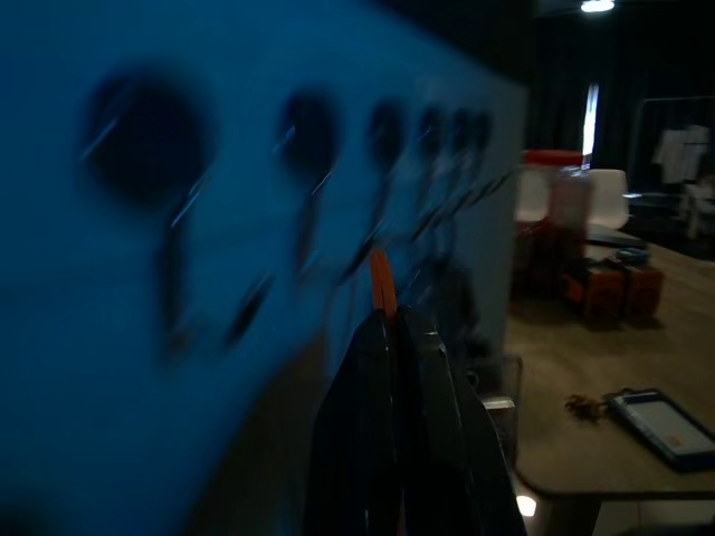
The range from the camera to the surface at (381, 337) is 8.9 cm.
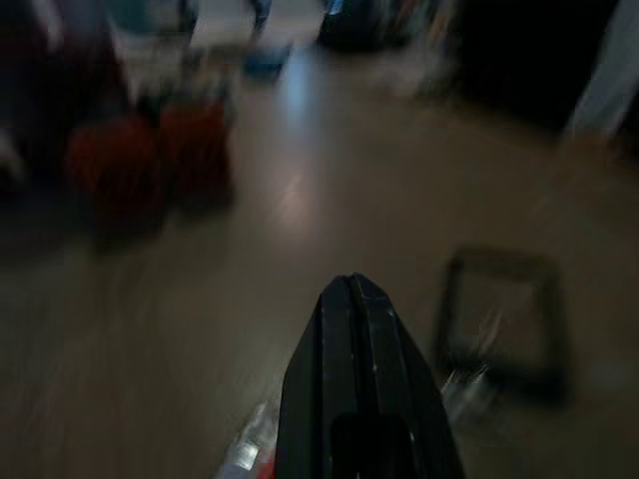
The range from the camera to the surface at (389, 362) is 7.3 cm.
